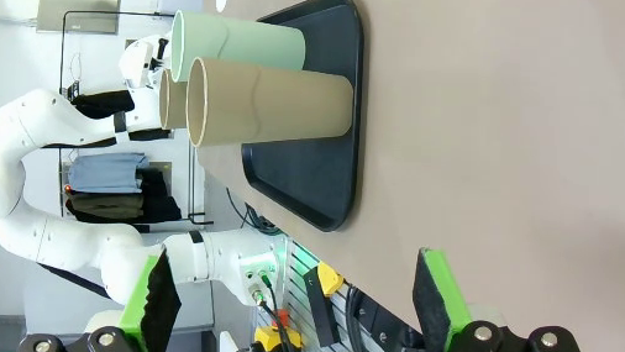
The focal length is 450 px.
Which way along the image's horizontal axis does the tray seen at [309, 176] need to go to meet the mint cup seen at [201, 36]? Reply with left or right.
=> left
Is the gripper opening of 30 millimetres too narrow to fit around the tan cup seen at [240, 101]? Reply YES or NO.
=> YES
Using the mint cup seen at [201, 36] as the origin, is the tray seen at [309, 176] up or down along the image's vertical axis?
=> down
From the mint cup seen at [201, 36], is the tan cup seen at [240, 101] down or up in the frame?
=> down
